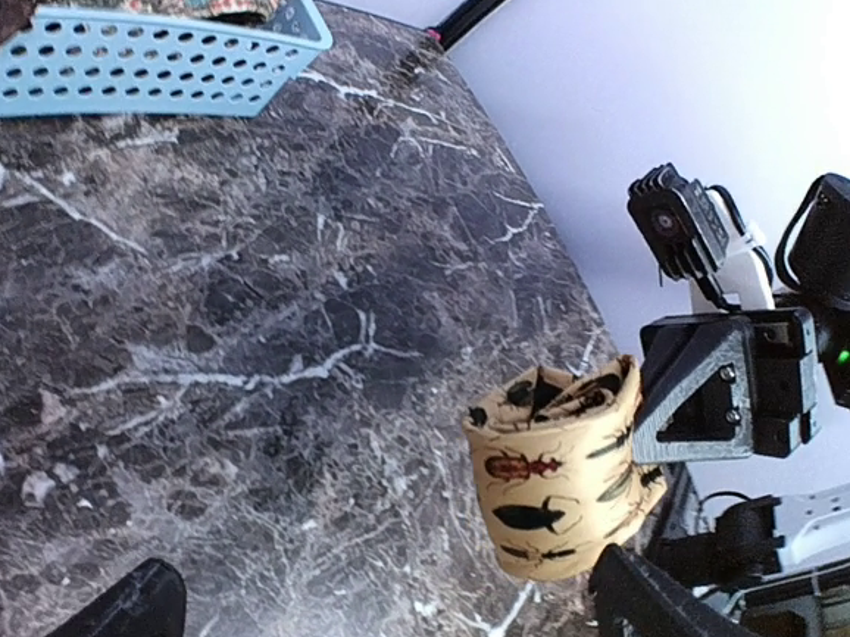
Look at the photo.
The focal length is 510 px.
**Question:** My fingers vs the fabric located at [562, 492]: how far apart, left to right? No need to be exact. Say it as you would aloud.
**Answer:** Right fifty-nine millimetres

**Question:** tcp to the fabric located at [562, 492] along the approach axis, how far
No need to be exact. Say it as you would aloud.
**Answer:** Fifty-seven millimetres

